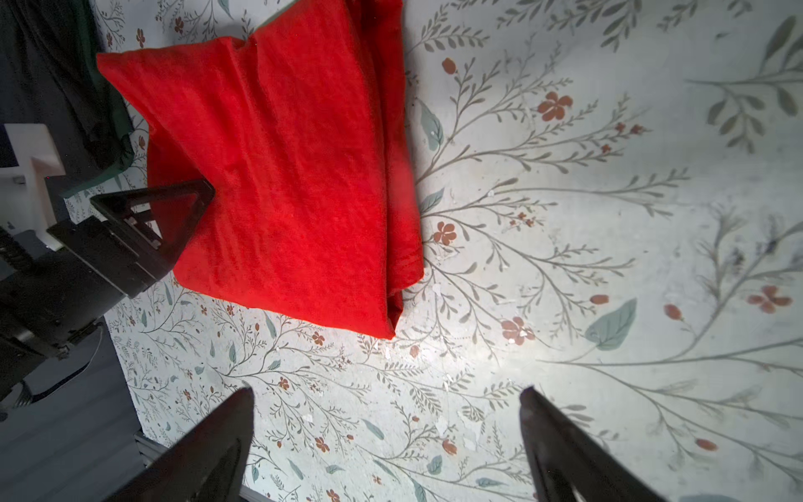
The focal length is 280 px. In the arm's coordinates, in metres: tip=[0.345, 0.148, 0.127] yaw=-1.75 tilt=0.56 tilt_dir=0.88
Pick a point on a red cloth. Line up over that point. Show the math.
Red cloth: pixel (277, 112)
Spot straight below the gripper: (465, 290)
Offset right in the image ≈ -0.124 m
Offset up in the image ≈ 0.113 m
Image right, in the arm's axes = (cos(yaw), sin(yaw)) = (cos(-1.75), sin(-1.75)) = (-0.178, -0.984)
Image up, in the arm's axes = (-sin(yaw), cos(yaw)) = (0.984, -0.178)
Move = offset right · image right + offset up · image up = -0.124 · (-0.178, -0.984) + 0.113 · (0.984, -0.178) = (0.133, 0.102) m
New position = tip + move = (0.345, 0.148) + (0.133, 0.102) = (0.478, 0.250) m
Distance to move = √(0.133² + 0.102²) = 0.168 m
Lined up before the move (within 0.02 m)? 0.168 ≥ 0.02, so no
